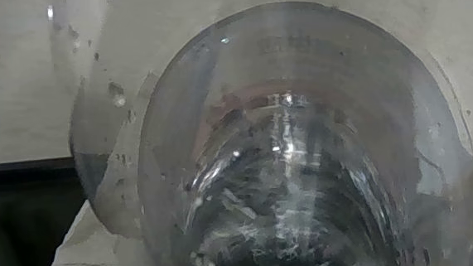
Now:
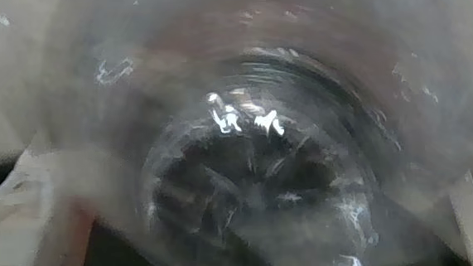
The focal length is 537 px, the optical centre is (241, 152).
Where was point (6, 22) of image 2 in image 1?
[74, 27]
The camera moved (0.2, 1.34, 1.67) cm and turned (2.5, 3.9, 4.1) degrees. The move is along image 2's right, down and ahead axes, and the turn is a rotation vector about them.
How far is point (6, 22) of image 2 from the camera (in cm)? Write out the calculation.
In image 1: (74, 27)
Lens distortion: small
Corrected for the turn = (74, 27) rotated by (-2.5, -3.9, -4.1) degrees = (27, 62)
Disparity in y = 62 − 22 = 40 px
Pixels from centre = 62 − 152 = -90 px
Depth = (focal length × move down − pixels from centre × move ahead) / disparity = (537 × 1.34 − (-90) × 1.67) / 40 = (719.58 − (-150.3)) / 40 = 869.88 / 40 = 21.7 cm
